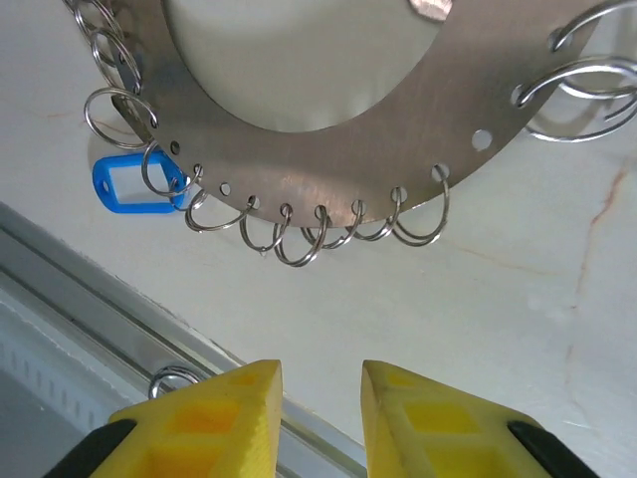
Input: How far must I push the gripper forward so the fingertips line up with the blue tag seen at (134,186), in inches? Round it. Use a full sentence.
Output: Projected onto the approach axis, the distance from the fingertips to the blue tag seen at (134,186) comes to 3 inches.
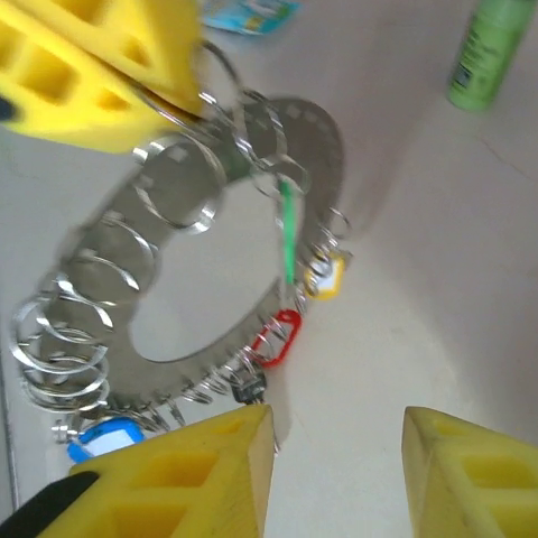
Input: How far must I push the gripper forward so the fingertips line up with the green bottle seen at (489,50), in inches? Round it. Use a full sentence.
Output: Projected onto the approach axis, the distance from the fingertips to the green bottle seen at (489,50) comes to 15 inches.
